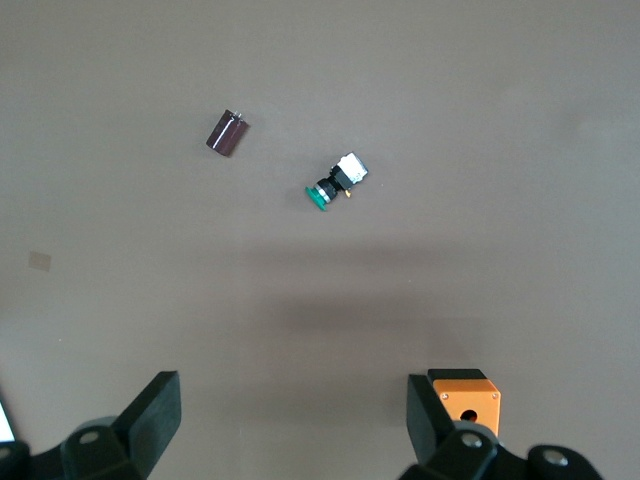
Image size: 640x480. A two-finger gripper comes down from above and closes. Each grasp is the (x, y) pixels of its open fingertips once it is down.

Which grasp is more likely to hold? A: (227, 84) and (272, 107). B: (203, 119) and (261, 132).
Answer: B

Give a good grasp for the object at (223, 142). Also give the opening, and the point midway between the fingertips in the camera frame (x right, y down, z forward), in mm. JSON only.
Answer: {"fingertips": [[211, 123], [245, 145]], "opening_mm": 51, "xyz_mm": [-120, -137, 495]}

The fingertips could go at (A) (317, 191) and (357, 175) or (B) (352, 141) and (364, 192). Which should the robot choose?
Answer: B

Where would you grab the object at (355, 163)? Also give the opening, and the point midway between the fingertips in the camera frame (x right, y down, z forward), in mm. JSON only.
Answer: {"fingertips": [[323, 165], [354, 201]], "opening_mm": 62, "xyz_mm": [21, -75, 502]}

